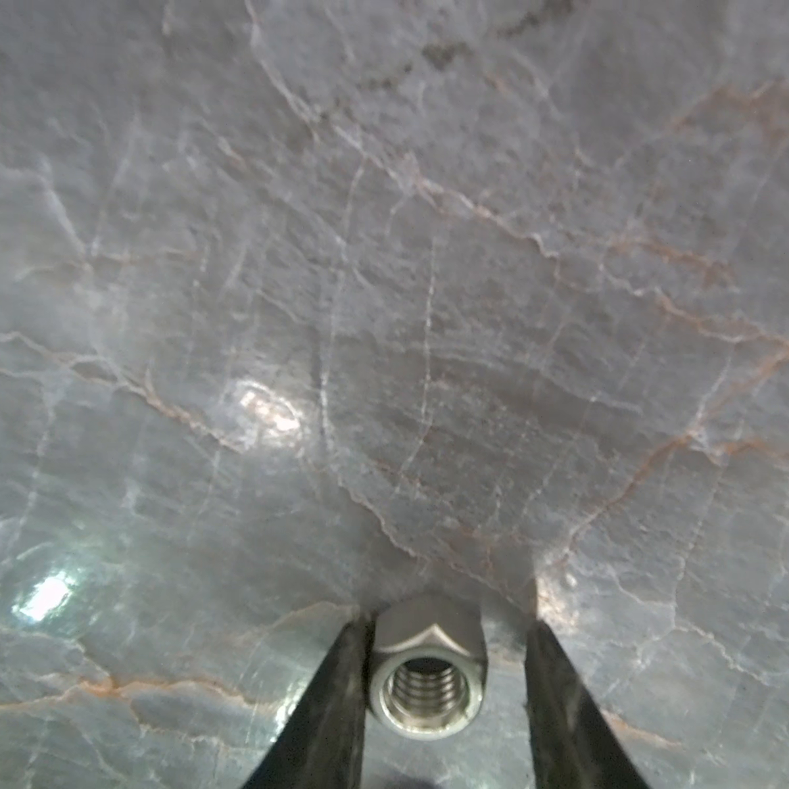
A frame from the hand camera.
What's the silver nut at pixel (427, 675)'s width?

Approximately 23 millimeters.

